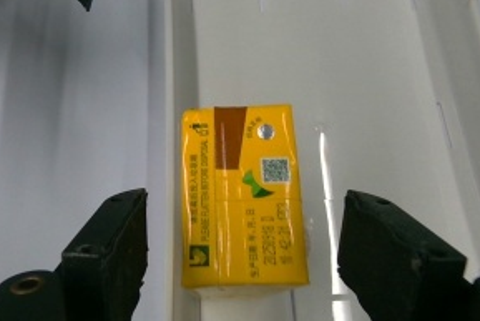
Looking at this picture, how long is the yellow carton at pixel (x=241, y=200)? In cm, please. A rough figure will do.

Probably 6 cm.

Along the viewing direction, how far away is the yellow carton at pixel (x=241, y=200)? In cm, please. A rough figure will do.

Roughly 12 cm.

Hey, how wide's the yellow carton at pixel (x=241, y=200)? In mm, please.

Approximately 40 mm.

